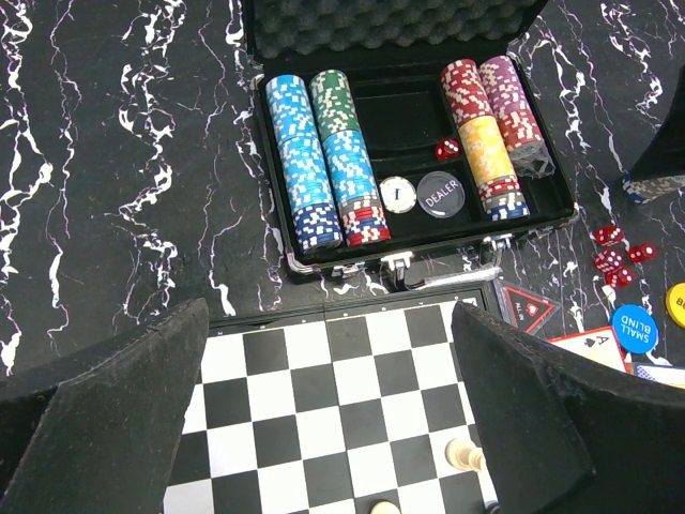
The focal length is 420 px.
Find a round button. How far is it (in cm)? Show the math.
Pixel: (441, 193)
Endpoints: (423, 177), (457, 211)
Apparent size = sqrt((457 - 423)^2 + (211 - 177)^2) = 48 px
Physical size ≈ 4.9 cm
Depth = focal length * physical size / apparent size = 420 * 4.9 / 48 = 42.9 cm
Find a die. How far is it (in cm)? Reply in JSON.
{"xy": [607, 236], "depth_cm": 44.0}
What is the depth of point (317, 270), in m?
0.365
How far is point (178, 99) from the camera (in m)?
0.429
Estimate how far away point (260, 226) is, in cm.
40.4
